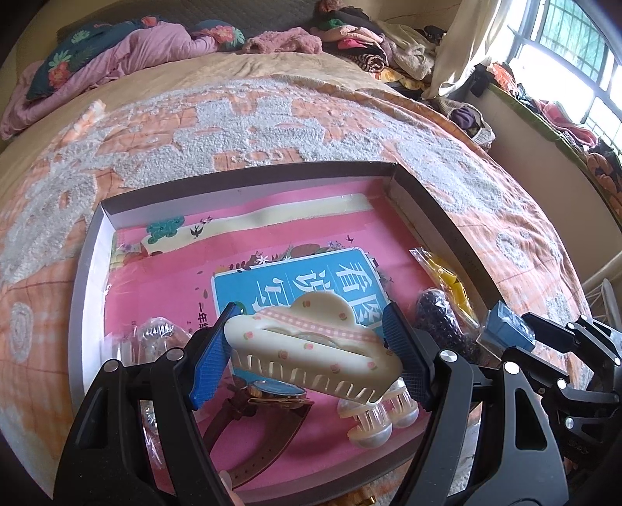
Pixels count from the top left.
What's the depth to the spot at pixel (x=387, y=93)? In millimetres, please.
That's 542 millimetres.
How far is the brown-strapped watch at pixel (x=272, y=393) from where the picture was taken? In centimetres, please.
I'd say 10.1 centimetres.
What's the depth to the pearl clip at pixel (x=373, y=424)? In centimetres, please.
It's about 9.4 centimetres away.
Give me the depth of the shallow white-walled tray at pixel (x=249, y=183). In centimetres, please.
I'd say 20.3 centimetres.
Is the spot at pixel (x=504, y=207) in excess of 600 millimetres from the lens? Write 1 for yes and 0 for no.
0
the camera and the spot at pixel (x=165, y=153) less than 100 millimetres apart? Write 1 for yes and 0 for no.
0
